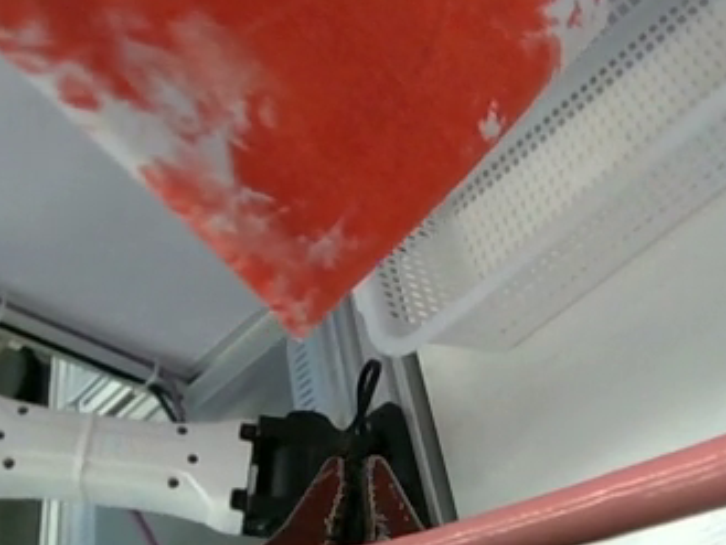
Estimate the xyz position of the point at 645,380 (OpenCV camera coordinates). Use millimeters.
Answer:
(181, 70, 548)

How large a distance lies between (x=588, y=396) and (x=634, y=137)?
199 millimetres

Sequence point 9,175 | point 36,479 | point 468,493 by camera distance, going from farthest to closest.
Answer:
point 9,175 > point 468,493 > point 36,479

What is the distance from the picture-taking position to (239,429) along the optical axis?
1.830ft

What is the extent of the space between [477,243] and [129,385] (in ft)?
1.425

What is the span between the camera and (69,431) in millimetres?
536

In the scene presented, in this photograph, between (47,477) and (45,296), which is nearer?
(47,477)

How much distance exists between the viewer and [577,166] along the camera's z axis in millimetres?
673

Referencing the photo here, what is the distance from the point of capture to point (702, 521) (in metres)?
0.478

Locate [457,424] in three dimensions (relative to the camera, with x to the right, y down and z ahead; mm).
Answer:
(72, 116, 648)

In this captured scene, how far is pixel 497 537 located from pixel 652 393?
489 millimetres

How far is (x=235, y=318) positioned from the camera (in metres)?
0.920

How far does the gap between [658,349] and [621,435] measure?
0.061 meters

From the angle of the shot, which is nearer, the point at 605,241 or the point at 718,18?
the point at 605,241

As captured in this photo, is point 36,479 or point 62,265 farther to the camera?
point 62,265

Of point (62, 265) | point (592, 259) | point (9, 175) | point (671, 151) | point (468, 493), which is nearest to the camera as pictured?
point (671, 151)

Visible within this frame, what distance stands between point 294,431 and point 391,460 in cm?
11.9

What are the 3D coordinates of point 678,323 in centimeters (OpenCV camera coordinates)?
(20.2, 3.3, 55.0)

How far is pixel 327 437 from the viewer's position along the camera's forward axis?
0.566m

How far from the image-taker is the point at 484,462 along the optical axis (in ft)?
2.014

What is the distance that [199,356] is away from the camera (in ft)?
3.116

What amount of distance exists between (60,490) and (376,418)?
25.3 cm

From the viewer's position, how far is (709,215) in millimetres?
569
